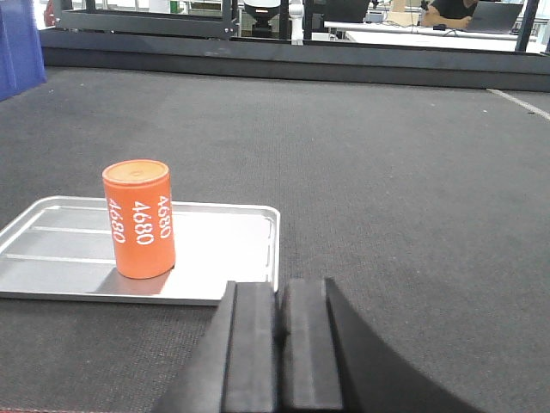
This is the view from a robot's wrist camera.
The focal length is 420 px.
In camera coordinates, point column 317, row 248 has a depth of 0.383 m.
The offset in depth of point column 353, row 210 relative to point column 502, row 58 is -0.531 m.
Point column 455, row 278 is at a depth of 0.353 m.
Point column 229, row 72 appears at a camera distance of 1.011 m.
